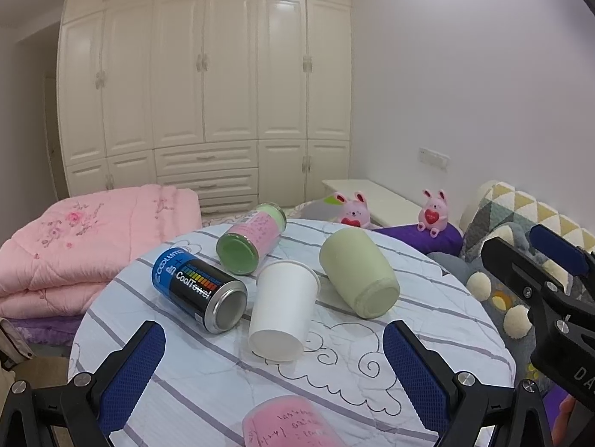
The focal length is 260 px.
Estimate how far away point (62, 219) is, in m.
0.901
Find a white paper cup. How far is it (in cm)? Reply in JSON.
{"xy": [282, 310], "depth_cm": 23.4}
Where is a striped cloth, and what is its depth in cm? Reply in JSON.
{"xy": [428, 321], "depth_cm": 27.6}
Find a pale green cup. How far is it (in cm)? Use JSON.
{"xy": [360, 271], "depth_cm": 28.3}
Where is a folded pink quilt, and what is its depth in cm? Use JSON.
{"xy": [85, 243], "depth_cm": 75.9}
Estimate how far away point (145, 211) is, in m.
1.077
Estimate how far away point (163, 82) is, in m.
1.488
